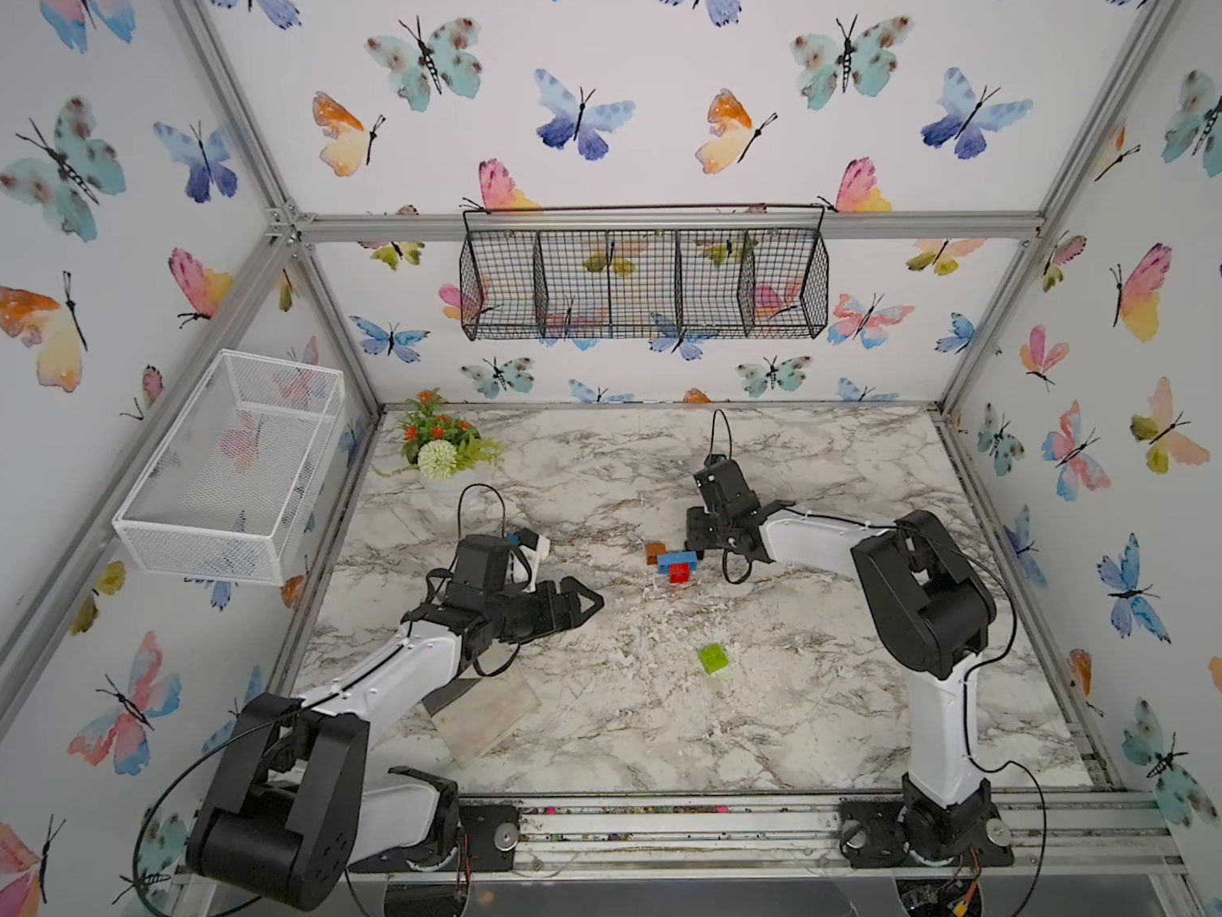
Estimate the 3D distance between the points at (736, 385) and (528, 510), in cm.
49.6
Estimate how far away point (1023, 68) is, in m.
0.816
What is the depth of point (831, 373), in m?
1.209
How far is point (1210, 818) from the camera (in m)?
0.702
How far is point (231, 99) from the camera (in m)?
0.803
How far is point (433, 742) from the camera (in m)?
0.833
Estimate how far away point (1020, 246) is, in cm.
98.5
